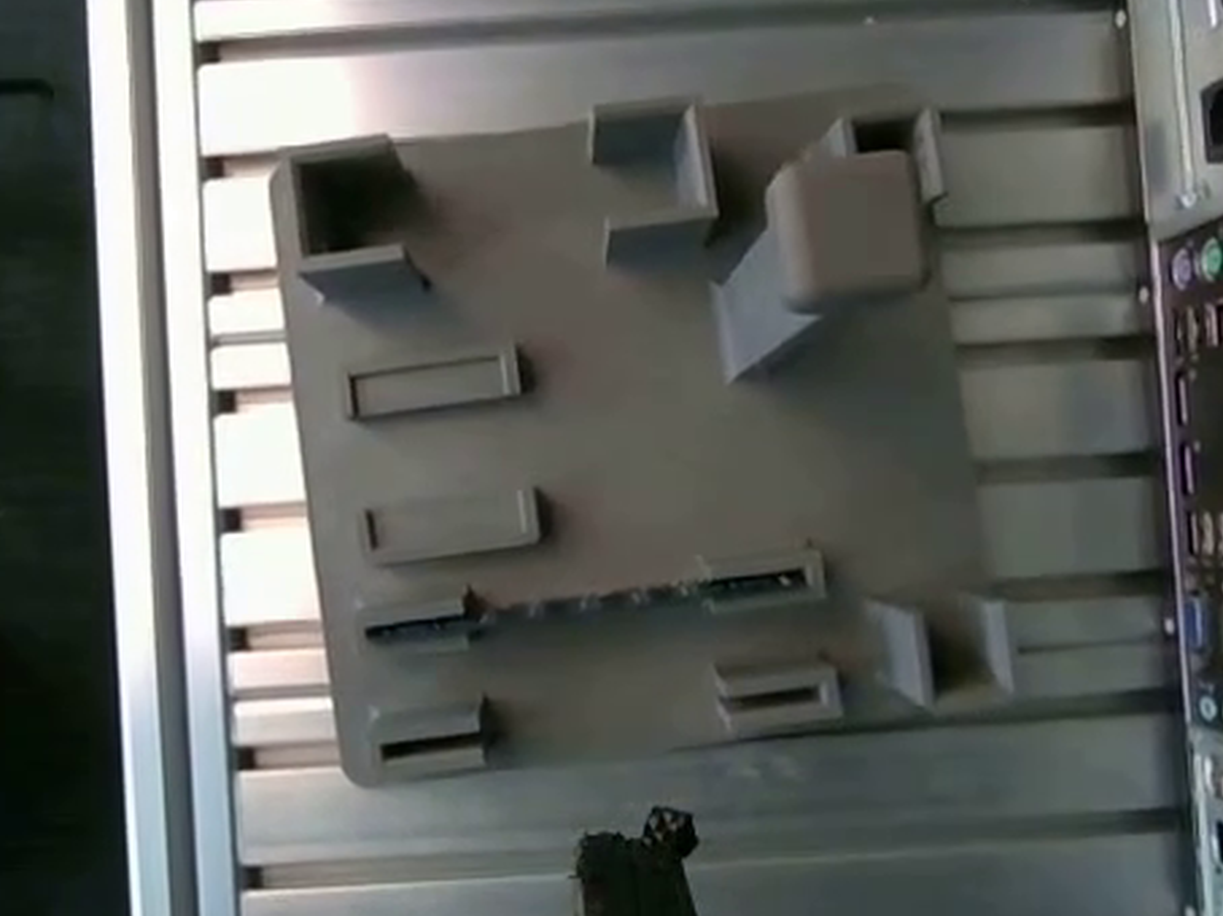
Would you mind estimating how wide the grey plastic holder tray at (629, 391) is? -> 21.4 centimetres
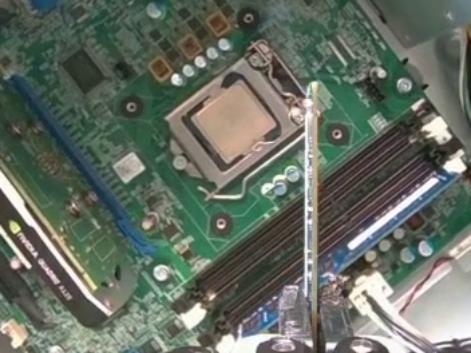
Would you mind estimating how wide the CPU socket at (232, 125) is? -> 4.6 centimetres
